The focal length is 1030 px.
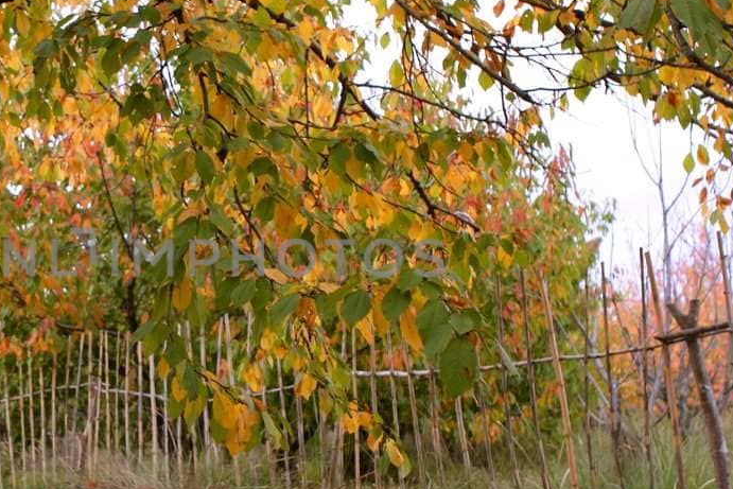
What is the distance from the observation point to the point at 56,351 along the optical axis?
31.6 feet

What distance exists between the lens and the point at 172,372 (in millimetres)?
2856

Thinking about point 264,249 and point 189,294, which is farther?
point 264,249

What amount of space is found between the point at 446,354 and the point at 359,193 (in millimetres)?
1880

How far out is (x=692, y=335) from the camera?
564 cm

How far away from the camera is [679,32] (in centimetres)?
476

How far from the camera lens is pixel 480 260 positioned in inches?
144

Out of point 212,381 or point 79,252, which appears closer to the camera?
point 212,381

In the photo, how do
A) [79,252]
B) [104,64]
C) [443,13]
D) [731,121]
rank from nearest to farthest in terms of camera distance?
[104,64] < [443,13] < [731,121] < [79,252]

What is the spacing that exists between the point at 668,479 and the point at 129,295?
5346 millimetres

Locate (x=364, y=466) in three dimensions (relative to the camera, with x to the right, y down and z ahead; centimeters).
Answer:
(-3, 177, 830)

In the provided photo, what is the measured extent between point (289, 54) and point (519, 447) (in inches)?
210

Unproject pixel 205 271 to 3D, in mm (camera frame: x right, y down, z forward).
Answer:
(-457, 75, 2882)

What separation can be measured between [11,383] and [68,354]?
1.05 metres

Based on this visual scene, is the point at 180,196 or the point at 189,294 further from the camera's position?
the point at 180,196

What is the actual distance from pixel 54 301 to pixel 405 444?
3.58 meters

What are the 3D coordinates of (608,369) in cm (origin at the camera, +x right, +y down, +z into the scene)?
(130, 69, 599)

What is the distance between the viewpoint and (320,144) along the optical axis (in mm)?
3814

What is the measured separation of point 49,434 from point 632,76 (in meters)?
7.07

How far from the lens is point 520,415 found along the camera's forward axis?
27.9ft

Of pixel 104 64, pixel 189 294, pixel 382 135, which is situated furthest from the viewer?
pixel 382 135

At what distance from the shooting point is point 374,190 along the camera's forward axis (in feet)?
15.0

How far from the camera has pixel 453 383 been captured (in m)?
2.32
